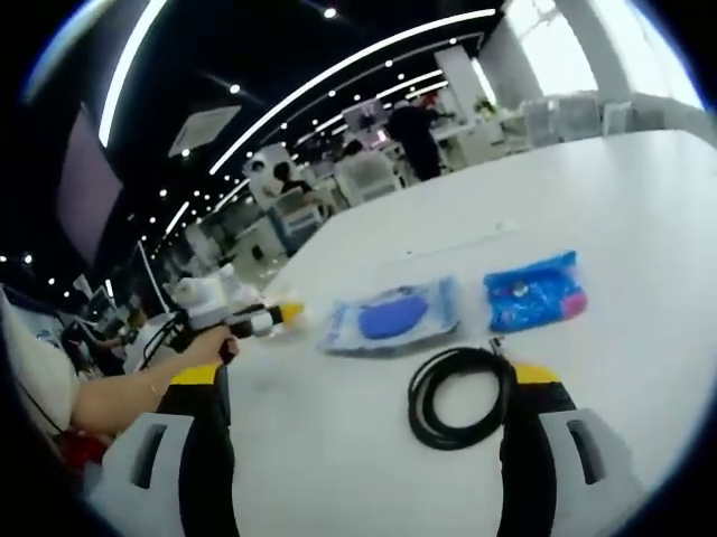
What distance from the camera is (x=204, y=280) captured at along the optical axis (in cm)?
28.4

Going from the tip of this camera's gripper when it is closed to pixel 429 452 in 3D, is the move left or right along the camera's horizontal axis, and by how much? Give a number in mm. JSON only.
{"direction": "right", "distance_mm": 48}

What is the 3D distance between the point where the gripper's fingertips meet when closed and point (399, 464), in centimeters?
13.7

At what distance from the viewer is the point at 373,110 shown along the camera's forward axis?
2.798m

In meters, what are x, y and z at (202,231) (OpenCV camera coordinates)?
(-3.693, -0.734, 4.487)

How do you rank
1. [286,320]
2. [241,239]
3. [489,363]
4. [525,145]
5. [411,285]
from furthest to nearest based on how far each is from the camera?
[241,239], [525,145], [411,285], [286,320], [489,363]

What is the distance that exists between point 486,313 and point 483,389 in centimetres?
10.7

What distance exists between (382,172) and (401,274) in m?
2.204

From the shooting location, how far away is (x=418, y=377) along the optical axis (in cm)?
24.3

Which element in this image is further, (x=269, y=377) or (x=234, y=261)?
(x=234, y=261)

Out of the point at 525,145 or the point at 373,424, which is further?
the point at 525,145

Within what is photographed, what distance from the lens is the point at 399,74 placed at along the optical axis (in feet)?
14.040

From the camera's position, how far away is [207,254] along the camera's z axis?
4.595m

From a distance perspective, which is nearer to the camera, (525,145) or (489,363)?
(489,363)

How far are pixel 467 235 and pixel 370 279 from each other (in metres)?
0.219

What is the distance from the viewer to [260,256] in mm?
4990

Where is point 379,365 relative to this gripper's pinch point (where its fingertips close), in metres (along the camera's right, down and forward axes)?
(0.008, 0.076, 0.157)

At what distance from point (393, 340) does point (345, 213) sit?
923 millimetres

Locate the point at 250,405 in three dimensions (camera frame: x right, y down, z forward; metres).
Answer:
(-0.187, 0.234, 0.306)

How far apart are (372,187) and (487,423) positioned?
8.472ft

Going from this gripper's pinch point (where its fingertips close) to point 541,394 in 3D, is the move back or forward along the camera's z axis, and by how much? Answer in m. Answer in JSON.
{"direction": "back", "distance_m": 0.065}

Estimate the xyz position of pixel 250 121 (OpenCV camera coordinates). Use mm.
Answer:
(-2166, -2704, 3563)

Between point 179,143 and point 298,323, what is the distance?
3.370 m

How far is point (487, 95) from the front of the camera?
3.745 metres

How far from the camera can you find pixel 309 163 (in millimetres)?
3350

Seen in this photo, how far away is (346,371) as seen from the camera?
0.978 ft

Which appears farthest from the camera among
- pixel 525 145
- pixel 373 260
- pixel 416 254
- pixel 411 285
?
pixel 525 145
